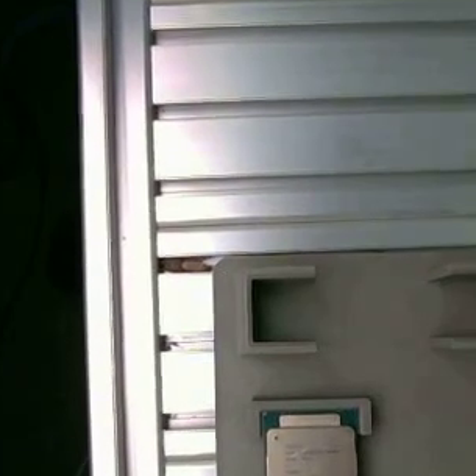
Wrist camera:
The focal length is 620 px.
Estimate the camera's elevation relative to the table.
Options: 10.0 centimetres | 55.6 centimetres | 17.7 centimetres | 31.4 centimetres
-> 31.4 centimetres
